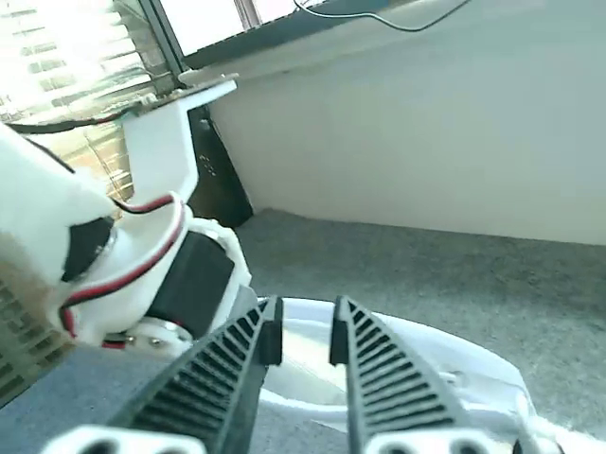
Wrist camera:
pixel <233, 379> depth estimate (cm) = 9.4
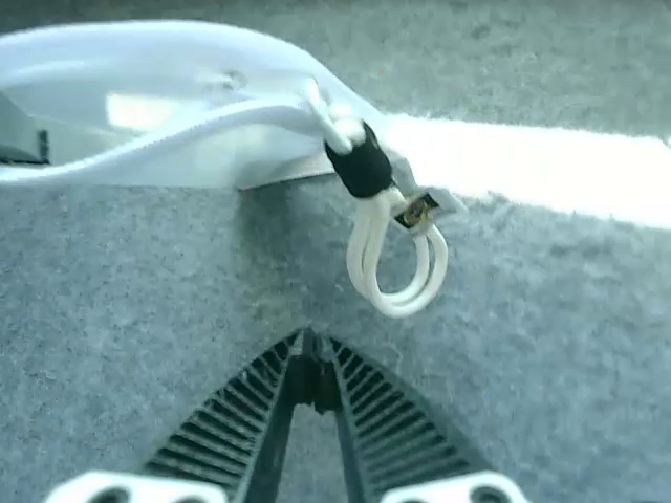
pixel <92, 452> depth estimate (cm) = 30.3
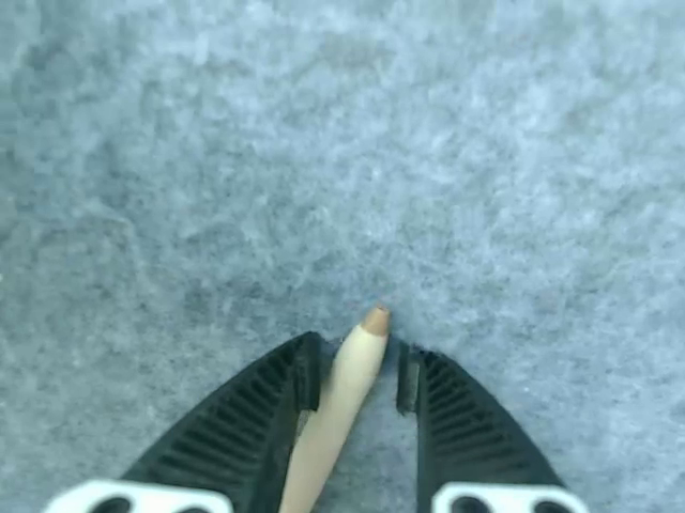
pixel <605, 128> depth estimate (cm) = 9.6
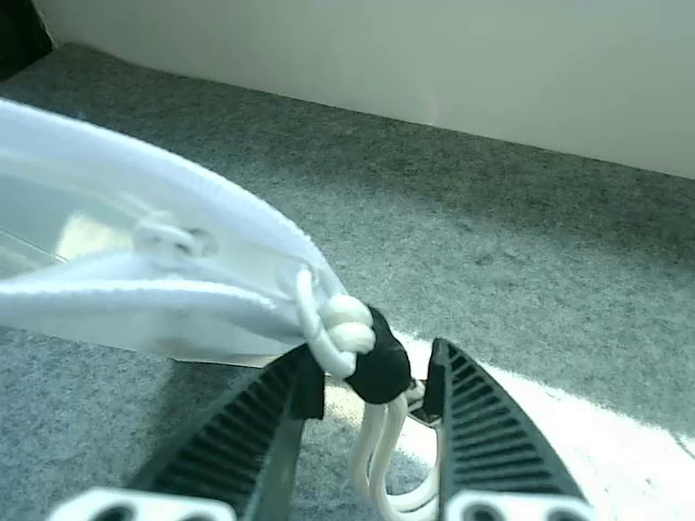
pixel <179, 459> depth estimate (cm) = 8.1
